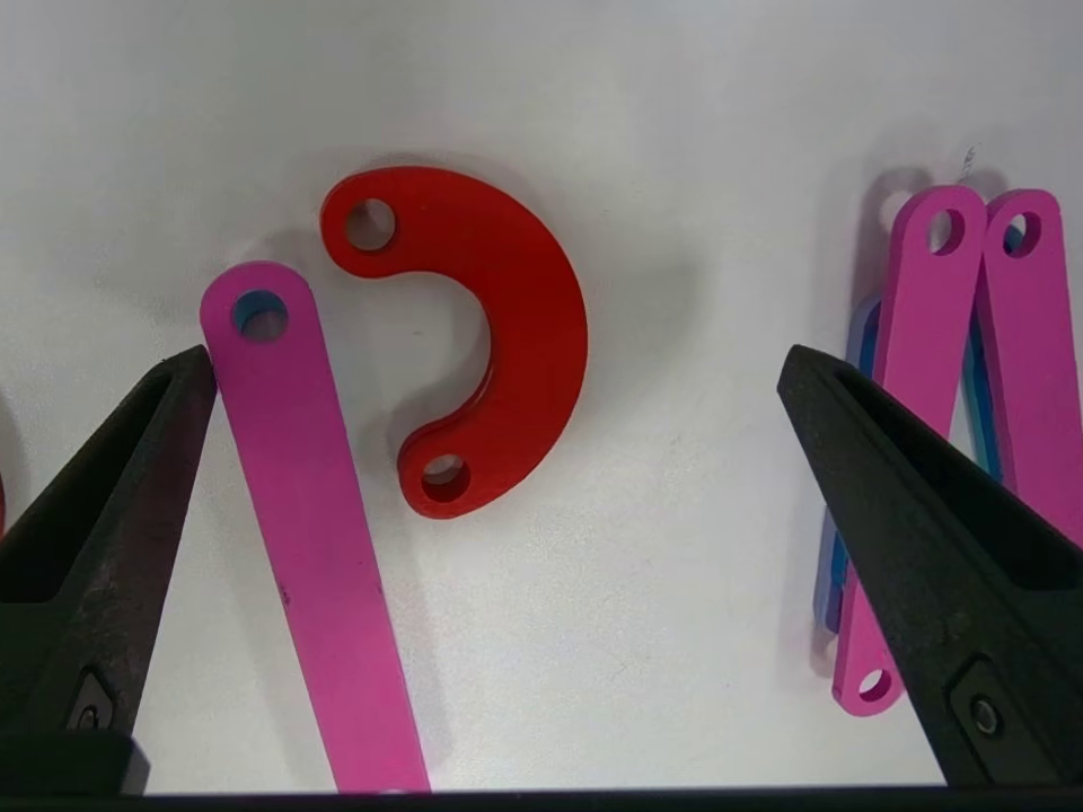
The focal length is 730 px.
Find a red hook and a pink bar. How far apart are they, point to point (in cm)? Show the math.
Red hook: at (539, 334), depth: about 14.1 cm
Pink bar: at (301, 509), depth: about 13.5 cm
Gap in the image plane: about 5.6 cm
Depth gap = 14.1 - 13.5 = 0.6 cm
Distance = sqrt(gap in the image plane^2 + depth gap^2) = sqrt(5.6^2 + 0.6^2) = 5.6 cm
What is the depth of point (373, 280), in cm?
13.8
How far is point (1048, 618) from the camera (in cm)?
7.0
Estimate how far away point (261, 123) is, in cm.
12.6
